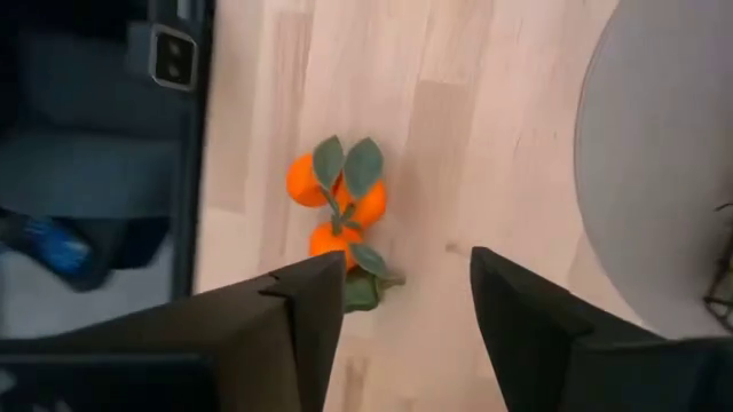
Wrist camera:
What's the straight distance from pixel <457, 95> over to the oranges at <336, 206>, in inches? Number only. 5.1
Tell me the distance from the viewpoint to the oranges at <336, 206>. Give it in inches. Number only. 11.1
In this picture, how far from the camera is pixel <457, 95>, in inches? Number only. 11.5
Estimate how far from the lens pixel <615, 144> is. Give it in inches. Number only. 10.4
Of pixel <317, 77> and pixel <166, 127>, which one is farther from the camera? pixel <166, 127>
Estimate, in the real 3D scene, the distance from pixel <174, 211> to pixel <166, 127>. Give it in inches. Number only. 3.3
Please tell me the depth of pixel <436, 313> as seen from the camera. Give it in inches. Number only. 12.8
